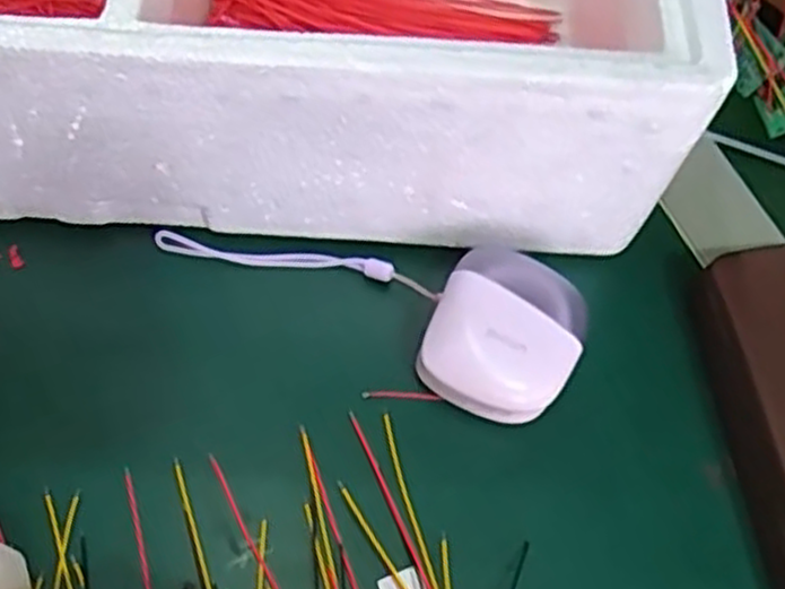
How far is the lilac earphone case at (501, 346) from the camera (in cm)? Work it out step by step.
Edges: (539, 260), (464, 411)
True size ≈ 6.4 cm
Size in pixels = √((539 - 464)² + (411 - 260)²) = 169 px
Focal length ≈ 850 px
Depth = focal length × true size / size in pixels = 850 × 6.4 / 169 = 32.2 cm
